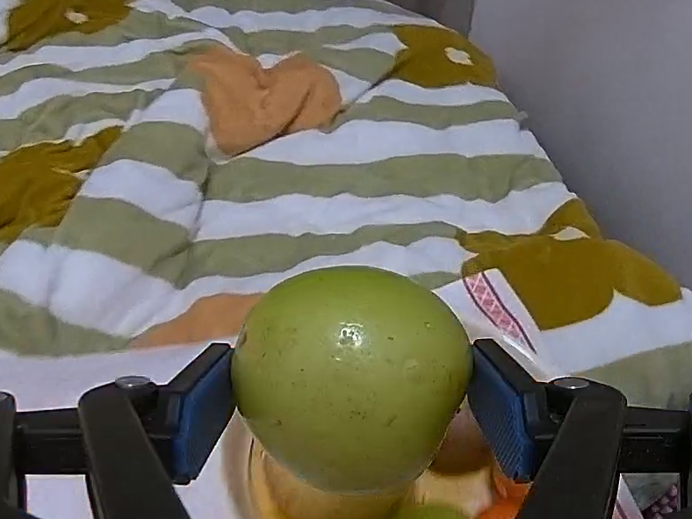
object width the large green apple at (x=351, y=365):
0.049m.
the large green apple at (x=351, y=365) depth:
0.127m.
